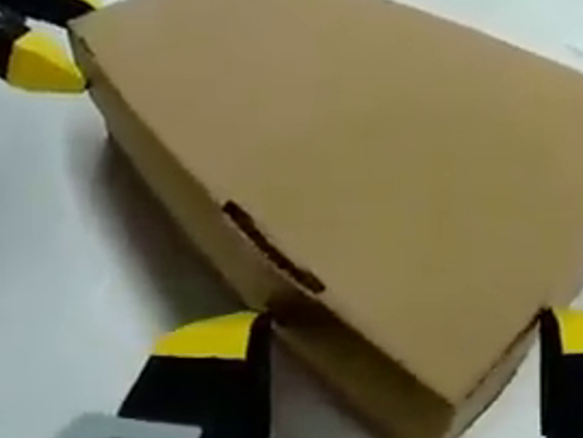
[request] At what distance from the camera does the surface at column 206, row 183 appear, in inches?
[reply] 5.2
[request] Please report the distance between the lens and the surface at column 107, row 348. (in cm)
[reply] 20.3
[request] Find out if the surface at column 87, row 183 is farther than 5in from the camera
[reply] yes
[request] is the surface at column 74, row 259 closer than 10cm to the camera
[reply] no
